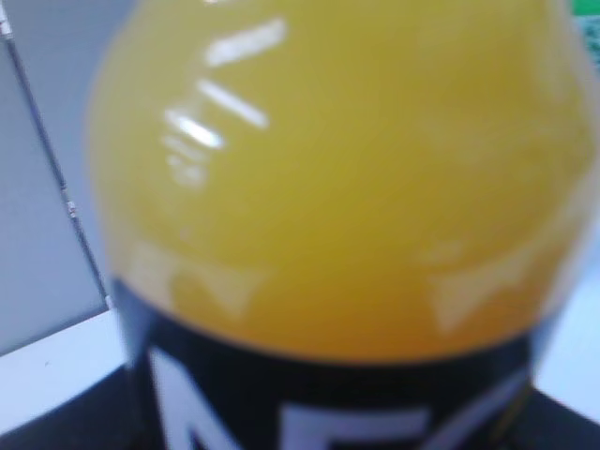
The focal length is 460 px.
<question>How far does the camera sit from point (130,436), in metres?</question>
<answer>I'd estimate 0.06 metres.</answer>
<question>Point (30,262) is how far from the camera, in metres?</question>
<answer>0.28 metres, roughly.</answer>
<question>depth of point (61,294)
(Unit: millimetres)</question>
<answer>The camera is 292 millimetres from point (61,294).</answer>
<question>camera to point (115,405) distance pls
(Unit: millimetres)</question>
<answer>I'd estimate 72 millimetres.</answer>
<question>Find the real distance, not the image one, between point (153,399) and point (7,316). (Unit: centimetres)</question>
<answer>The distance is about 26 centimetres.</answer>
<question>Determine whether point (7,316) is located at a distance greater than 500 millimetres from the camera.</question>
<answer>No.</answer>
